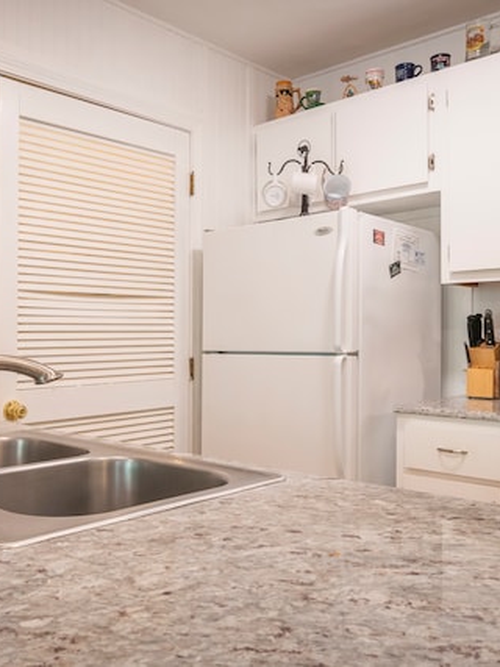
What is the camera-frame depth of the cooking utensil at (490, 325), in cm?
268.2
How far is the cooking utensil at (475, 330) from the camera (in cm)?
271.9
